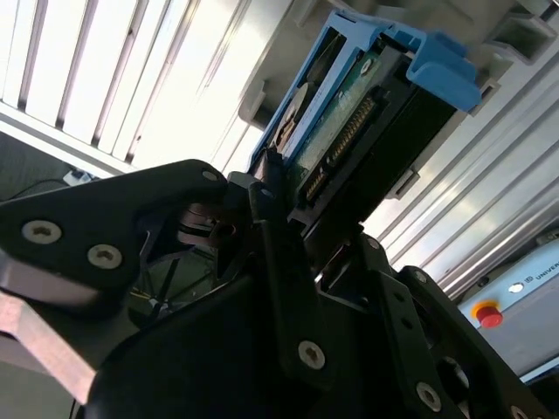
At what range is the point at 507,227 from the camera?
17.33 inches

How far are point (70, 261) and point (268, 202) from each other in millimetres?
60

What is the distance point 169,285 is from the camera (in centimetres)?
131.9

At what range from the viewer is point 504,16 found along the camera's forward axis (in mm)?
309

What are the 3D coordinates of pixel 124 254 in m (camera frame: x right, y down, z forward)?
(-0.031, 0.009, 0.070)

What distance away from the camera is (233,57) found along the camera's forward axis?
339mm

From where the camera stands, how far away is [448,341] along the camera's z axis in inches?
3.98

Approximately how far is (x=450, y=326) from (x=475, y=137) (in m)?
0.34

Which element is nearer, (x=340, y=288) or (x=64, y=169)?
(x=340, y=288)

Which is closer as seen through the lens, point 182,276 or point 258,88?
point 258,88

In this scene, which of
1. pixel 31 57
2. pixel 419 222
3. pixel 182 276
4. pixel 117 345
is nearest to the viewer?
pixel 117 345

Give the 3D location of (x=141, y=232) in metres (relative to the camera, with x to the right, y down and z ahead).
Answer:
(-0.035, 0.006, 0.089)

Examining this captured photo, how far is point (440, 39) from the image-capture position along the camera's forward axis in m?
0.10

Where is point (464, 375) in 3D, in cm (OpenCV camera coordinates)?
(5.2, 4.7, 9.6)

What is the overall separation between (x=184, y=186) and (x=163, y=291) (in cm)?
125.2

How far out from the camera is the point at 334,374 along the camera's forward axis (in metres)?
0.06

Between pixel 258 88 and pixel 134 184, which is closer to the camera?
pixel 134 184

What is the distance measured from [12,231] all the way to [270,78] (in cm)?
31.1

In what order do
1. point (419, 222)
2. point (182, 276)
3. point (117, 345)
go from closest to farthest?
point (117, 345) < point (419, 222) < point (182, 276)

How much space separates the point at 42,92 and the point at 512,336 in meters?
0.68

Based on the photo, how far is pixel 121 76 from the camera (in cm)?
35.2

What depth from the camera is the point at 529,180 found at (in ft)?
1.32

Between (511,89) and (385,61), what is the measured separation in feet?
1.06
